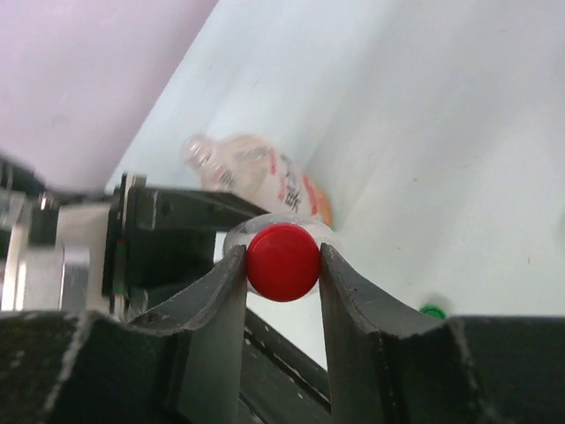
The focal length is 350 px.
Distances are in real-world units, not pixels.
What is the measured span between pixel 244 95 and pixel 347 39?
7.64 inches

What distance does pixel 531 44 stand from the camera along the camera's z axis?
1.308 feet

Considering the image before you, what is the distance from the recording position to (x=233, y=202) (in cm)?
24.2

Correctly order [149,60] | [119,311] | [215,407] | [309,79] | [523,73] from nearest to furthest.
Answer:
[215,407] < [119,311] < [523,73] < [309,79] < [149,60]

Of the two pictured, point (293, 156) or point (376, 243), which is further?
point (293, 156)

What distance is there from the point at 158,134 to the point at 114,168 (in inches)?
6.40

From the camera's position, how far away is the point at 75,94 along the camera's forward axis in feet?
2.165

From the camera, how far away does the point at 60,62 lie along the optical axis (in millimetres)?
622

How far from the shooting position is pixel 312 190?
390 mm

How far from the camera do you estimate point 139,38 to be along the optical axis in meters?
0.704

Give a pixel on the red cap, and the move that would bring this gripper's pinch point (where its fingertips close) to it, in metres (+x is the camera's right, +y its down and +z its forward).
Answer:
(282, 262), offset (0.000, 0.002, -0.016)

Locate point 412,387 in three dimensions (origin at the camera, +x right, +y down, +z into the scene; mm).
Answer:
(11, 15, 30)

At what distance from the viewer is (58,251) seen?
0.418ft

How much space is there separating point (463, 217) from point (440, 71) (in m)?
0.201

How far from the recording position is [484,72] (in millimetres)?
415

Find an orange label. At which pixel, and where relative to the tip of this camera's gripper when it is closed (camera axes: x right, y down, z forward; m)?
[256,172], offset (-0.025, -0.053, 0.155)

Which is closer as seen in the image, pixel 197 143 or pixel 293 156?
pixel 197 143

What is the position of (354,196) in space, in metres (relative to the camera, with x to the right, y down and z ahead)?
(0.088, -0.023, 0.447)

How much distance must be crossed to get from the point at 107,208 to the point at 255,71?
0.504 m
